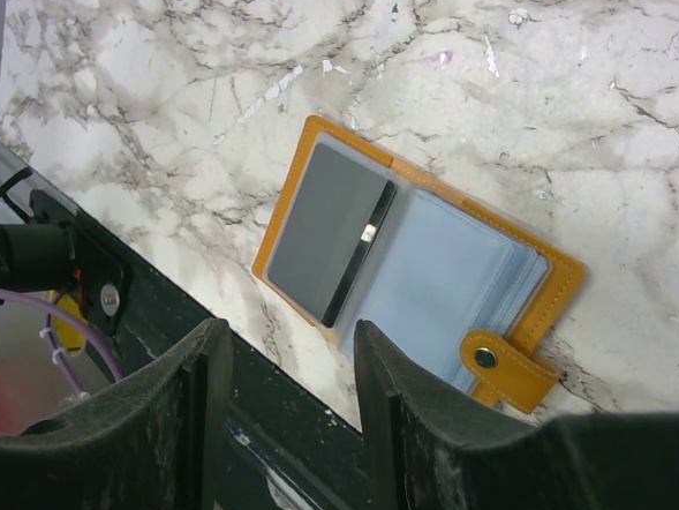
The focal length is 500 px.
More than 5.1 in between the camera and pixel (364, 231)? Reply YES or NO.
YES

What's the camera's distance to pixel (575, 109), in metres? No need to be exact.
about 0.20 m

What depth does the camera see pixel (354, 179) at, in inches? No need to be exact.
about 10 in

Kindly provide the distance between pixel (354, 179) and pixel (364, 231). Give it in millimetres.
about 27 mm

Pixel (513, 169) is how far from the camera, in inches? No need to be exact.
about 9 in

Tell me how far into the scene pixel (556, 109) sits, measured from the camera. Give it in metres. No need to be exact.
about 0.21 m

